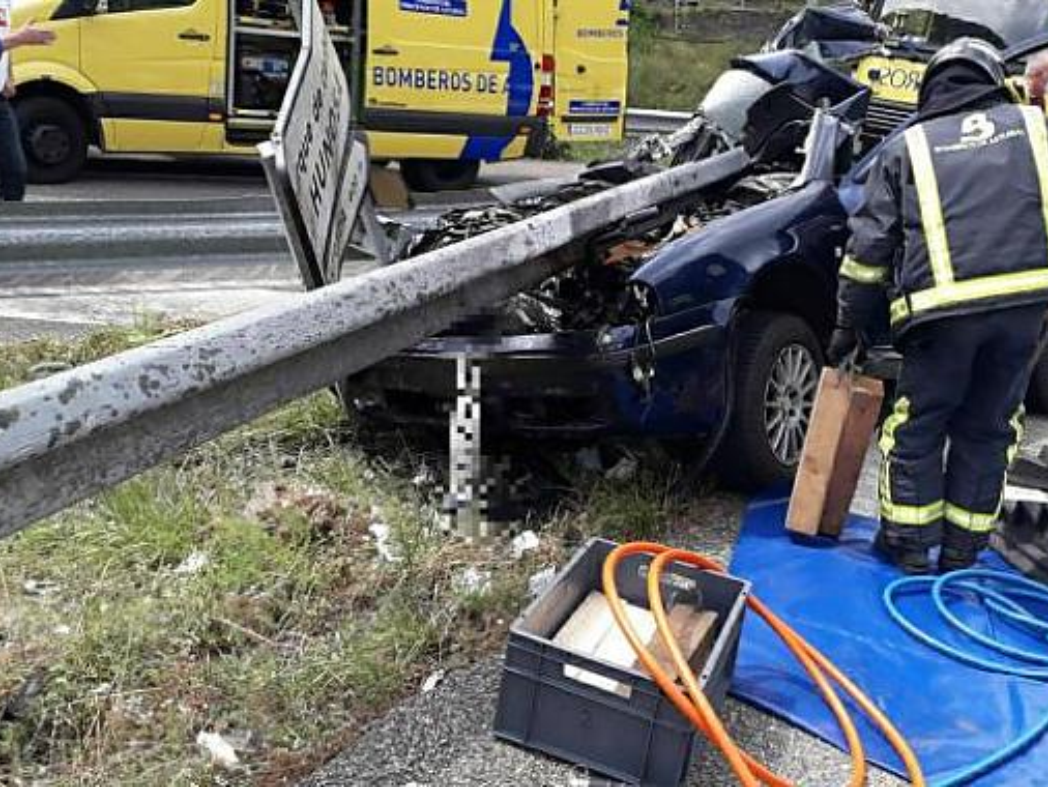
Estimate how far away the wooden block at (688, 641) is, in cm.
297.7
